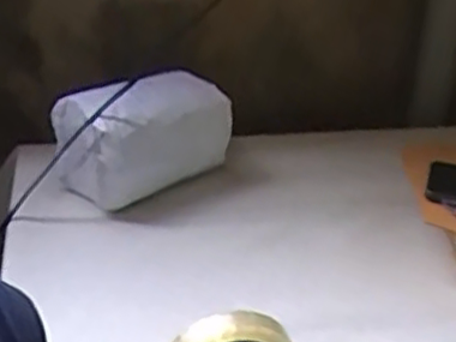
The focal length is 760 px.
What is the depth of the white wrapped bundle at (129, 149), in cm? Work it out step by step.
Edge pixels: (55, 166), (232, 128)
Actual size ≈ 21.1 cm
Apparent size = √((232 − 55)² + (166 − 128)²) = 181 px
Depth = focal length × actual size ÷ apparent size = 760 × 21.1 ÷ 181 = 88.6 cm
